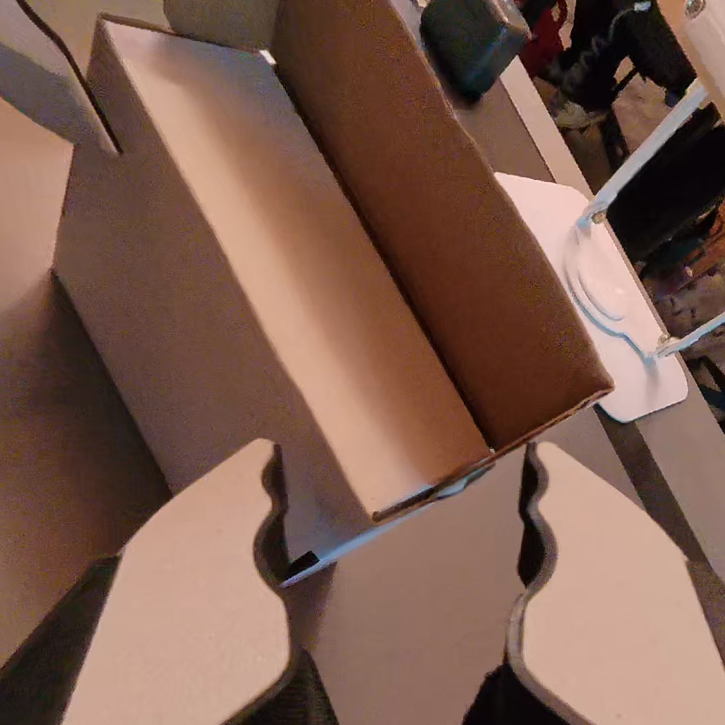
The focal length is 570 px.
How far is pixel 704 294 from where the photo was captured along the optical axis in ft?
9.219

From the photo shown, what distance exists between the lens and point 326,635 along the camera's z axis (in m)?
0.218

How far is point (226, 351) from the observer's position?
0.165 m

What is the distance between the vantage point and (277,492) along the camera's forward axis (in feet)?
0.392

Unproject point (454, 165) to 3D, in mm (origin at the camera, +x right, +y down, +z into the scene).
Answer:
(24, -47, 158)

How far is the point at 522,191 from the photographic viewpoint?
509 mm

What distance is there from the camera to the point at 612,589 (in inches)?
3.05

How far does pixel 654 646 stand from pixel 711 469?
48.7cm

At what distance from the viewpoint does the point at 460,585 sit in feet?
0.870

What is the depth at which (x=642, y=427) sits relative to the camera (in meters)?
0.439

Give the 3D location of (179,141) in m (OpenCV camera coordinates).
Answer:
(-0.046, -0.053, 0.168)

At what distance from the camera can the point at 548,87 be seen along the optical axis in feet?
8.625

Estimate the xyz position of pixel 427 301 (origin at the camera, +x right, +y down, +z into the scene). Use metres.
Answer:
(0.020, -0.015, 0.176)
